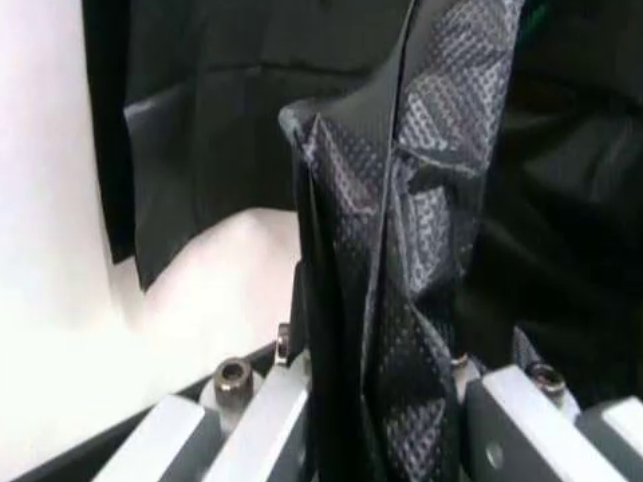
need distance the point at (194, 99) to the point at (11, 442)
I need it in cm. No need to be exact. About 28 centimeters, straight-line.
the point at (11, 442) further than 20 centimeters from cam yep
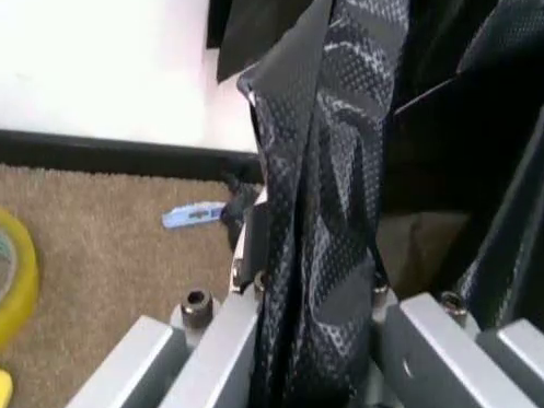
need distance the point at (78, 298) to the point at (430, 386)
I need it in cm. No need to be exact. About 46 centimeters, straight-line.
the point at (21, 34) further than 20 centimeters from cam yep
